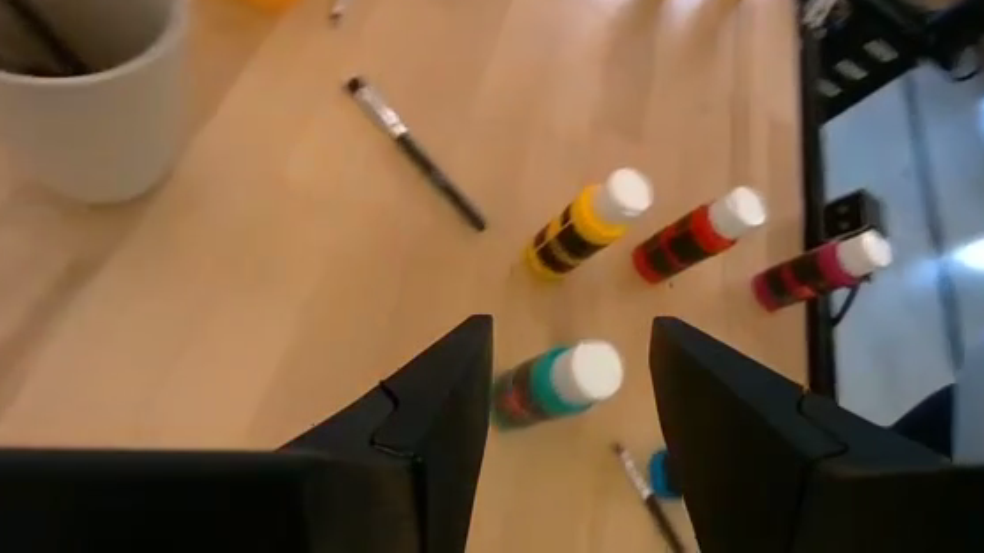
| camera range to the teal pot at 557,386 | 26.2 cm |
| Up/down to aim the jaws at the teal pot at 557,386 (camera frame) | down |
